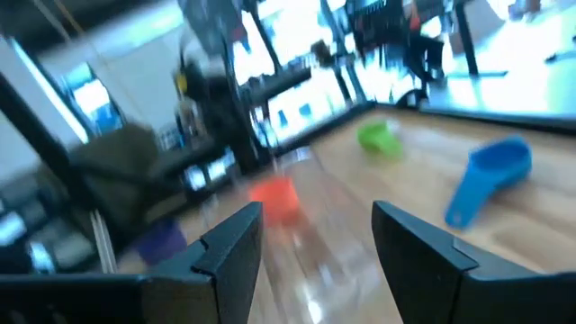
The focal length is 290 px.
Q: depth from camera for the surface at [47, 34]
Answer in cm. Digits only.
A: 270.8
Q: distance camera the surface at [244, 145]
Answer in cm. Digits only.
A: 72.5
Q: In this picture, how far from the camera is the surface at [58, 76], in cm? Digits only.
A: 279.8
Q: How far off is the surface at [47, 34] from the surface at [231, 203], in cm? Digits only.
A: 325.5
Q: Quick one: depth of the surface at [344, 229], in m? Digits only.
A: 0.406
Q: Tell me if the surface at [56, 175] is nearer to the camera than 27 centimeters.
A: no
